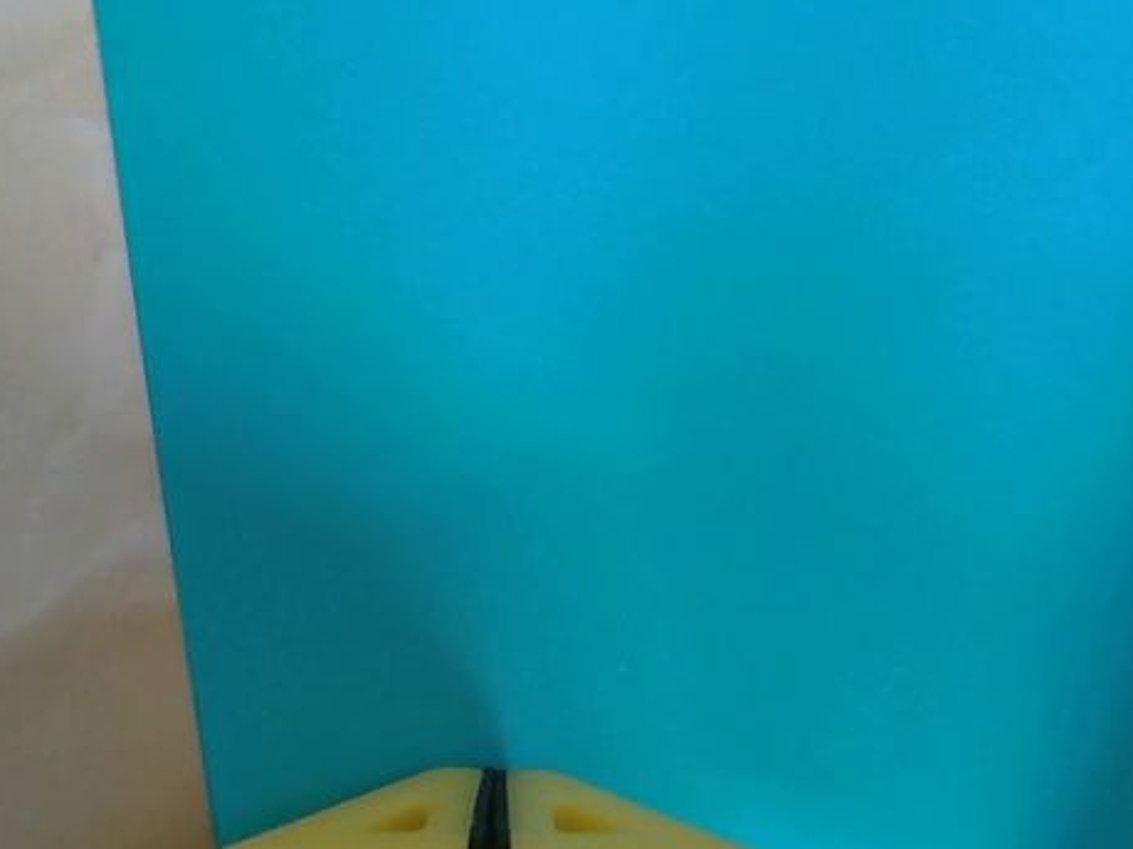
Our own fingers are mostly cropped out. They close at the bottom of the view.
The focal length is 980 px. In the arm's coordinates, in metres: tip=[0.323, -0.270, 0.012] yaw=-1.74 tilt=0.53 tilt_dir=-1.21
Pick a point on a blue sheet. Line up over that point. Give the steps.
Blue sheet: pixel (672, 270)
Where the gripper would land: (489, 815)
Error right in the picture: about 0.018 m
Error up in the picture: about 0.052 m
Picture right, in the arm's axes = (cos(yaw), sin(yaw)) = (cos(-1.74), sin(-1.74)) = (-0.168, -0.986)
Picture up, in the arm's axes = (-sin(yaw), cos(yaw)) = (0.986, -0.168)
Move = error right * picture right + error up * picture up = 0.018 * (-0.168, -0.986) + 0.052 * (0.986, -0.168) = (0.048, -0.026) m
New position = tip + move = (0.323, -0.270) + (0.048, -0.026) = (0.371, -0.296) m
Length of the move = sqrt(0.048^2 + (-0.026)^2) = 0.055 m
Lined up to begin with (within 0.02 m)? 0.055 >= 0.02, so no
